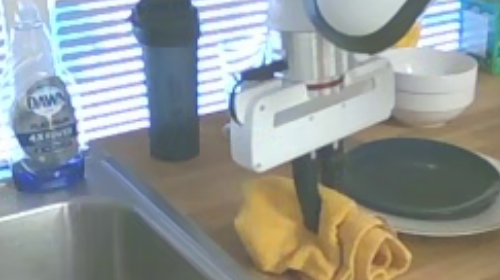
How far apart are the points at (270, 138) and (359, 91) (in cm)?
12.4
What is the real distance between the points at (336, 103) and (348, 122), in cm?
2.9
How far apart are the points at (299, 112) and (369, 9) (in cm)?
18.6
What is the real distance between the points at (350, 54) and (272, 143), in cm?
11.4
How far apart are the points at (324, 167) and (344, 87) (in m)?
0.087
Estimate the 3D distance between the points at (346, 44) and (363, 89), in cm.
18.8
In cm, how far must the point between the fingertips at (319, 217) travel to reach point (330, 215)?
1.3
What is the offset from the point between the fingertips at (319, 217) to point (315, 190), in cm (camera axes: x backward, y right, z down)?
3.1, -0.8, -3.0
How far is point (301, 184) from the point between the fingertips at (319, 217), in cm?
4.9
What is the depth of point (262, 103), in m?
0.766
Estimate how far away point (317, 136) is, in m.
0.823
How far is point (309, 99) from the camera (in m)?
0.806
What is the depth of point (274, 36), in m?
0.778
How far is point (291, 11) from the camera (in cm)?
75.9
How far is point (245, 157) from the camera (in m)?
0.781
